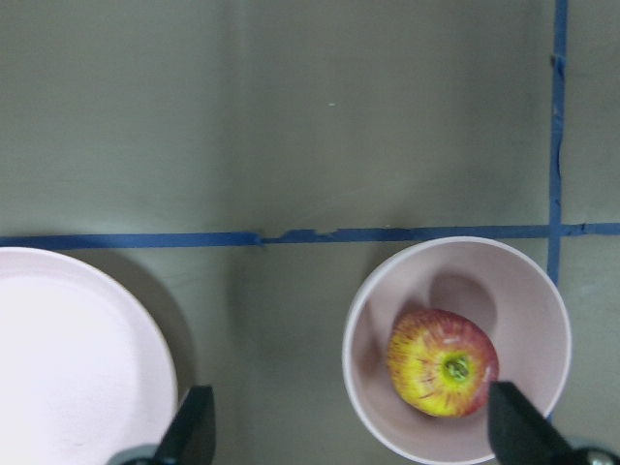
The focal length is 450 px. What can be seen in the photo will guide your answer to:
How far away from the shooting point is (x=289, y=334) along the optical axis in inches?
13.37

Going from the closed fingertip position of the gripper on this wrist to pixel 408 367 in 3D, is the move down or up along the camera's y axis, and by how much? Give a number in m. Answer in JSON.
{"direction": "down", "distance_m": 0.028}

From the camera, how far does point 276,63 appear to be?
316 millimetres

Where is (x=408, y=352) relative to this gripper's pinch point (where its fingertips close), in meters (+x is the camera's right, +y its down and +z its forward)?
(0.048, 0.019, 0.127)

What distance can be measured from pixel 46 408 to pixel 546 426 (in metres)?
0.34

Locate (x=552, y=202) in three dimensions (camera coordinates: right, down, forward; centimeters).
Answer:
(18.6, -2.2, 34.9)

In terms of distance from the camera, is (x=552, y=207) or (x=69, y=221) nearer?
(x=69, y=221)

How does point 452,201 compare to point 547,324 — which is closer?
point 547,324

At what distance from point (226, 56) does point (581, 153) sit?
0.911 feet

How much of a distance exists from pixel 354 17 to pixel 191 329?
254 mm

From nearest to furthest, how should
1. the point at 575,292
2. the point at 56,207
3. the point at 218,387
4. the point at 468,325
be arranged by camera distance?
the point at 468,325 < the point at 56,207 < the point at 218,387 < the point at 575,292

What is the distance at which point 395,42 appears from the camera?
322 mm

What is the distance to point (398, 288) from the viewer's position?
344 millimetres

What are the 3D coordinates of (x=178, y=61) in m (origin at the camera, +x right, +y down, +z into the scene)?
(-0.094, -0.118, 0.310)

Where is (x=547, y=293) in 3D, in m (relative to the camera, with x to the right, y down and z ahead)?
(0.153, 0.040, 0.293)

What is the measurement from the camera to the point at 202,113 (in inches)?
12.41

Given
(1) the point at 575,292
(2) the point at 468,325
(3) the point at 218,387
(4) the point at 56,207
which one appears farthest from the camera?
(1) the point at 575,292

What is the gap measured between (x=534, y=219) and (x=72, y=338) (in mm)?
356

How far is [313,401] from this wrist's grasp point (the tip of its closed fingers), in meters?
0.20

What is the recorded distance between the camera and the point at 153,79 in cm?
30.9

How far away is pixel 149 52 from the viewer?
0.31 meters

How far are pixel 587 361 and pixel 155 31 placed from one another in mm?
419

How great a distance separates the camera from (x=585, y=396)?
0.37 metres

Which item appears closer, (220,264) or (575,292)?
(220,264)

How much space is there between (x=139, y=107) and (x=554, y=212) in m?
0.32

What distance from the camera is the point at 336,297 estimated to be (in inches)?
13.39

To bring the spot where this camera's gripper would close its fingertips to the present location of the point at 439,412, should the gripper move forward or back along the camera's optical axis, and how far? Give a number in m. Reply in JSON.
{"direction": "forward", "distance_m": 0.124}
